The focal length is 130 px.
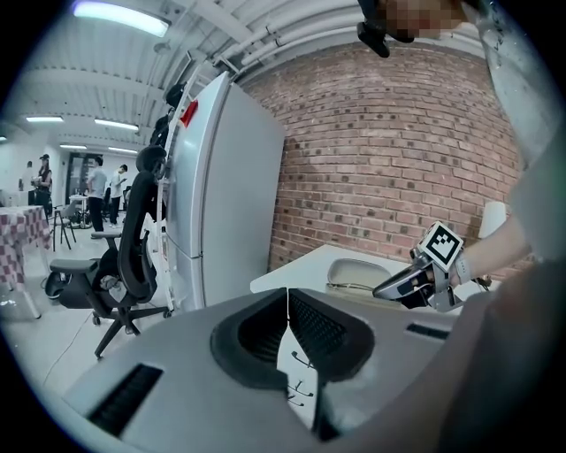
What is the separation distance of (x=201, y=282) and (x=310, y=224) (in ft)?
2.230

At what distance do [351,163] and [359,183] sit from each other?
13.1 cm

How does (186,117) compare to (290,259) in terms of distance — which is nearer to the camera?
(186,117)

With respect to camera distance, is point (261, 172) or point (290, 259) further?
point (290, 259)

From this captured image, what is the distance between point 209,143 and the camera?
0.436 meters

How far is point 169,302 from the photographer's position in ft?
2.671

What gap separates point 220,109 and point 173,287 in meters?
1.129

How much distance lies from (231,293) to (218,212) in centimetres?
46.5

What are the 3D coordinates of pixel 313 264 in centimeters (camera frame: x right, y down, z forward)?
(10.4, 14.0, 46.1)

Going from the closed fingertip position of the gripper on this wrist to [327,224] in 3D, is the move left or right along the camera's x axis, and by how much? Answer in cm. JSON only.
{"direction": "right", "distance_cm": 24.9}

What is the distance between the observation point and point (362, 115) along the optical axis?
24.07 inches

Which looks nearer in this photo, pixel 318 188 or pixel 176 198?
pixel 176 198

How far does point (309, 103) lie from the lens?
30.83 inches

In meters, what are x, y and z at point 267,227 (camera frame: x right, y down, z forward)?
(-0.111, 0.018, 0.862)

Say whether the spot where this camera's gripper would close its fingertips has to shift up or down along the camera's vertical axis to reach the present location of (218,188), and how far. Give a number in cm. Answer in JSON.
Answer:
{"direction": "up", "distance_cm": 21.3}

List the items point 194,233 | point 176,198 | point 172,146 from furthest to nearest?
point 172,146
point 176,198
point 194,233

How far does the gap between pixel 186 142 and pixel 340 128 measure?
2.887 ft

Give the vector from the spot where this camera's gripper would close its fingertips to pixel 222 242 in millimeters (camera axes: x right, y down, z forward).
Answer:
(-301, 31, 484)

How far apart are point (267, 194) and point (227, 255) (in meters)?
0.422

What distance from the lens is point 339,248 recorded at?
73.1 cm

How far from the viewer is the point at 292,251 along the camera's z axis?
90.7 centimetres

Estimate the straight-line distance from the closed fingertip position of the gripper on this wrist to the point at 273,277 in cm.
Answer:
25.0

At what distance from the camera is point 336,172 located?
0.732 metres

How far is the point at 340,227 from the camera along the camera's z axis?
736mm

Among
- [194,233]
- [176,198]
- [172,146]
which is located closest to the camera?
[194,233]

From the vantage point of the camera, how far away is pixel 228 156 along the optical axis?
532 millimetres

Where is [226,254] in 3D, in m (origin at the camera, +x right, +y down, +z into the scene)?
(-0.288, 0.147, 0.627)
